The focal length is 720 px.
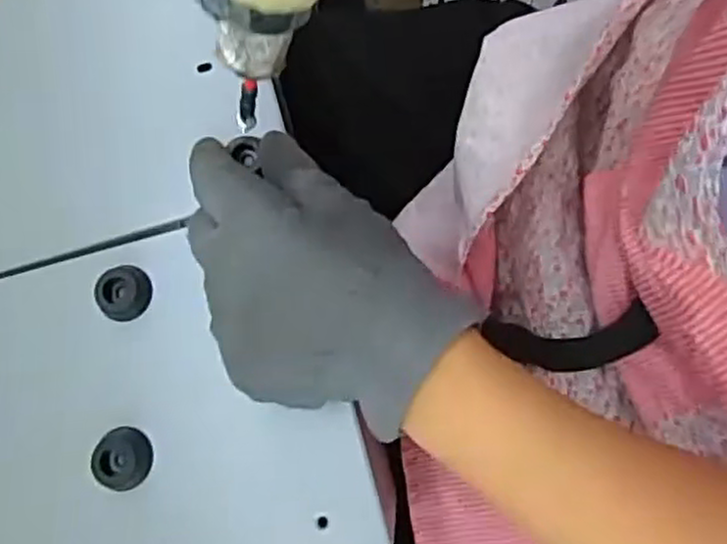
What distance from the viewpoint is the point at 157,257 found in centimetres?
33.7

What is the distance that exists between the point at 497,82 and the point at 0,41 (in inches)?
11.59

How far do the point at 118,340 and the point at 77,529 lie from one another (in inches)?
3.09

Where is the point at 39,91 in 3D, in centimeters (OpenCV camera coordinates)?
(-16.4, -9.3, 34.9)

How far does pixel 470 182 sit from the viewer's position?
1.474 feet

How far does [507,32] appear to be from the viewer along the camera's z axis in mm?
467

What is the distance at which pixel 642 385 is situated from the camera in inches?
15.90

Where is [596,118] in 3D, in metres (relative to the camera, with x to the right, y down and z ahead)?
(0.152, -0.104, 0.470)

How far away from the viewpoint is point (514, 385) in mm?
285

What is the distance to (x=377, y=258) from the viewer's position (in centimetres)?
27.7

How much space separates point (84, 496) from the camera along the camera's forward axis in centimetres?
32.8

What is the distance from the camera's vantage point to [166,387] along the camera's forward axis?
33.5 centimetres

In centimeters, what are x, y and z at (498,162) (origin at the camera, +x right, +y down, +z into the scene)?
(8.3, -7.1, 44.6)

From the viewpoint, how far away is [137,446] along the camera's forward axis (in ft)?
1.057

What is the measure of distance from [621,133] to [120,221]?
0.948ft
